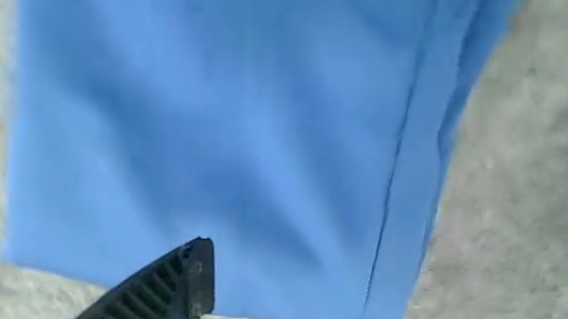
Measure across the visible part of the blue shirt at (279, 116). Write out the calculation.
Actual span ~ 16.5 cm
Opposite edges: (12, 103), (455, 126)
Span in the image = sqrt((455 - 12)**2 + (126 - 103)**2) = 444 px
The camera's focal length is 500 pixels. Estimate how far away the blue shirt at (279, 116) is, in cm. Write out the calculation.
Depth = focal length * actual span / span in the image = 500 * 16.5 / 444 = 18.6 cm
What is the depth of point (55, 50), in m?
0.181
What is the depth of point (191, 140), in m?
0.191
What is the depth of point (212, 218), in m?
0.202
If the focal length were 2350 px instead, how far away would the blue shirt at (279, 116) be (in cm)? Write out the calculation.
Depth = focal length * actual span / span in the image = 2350 * 16.5 / 444 = 87.3 cm
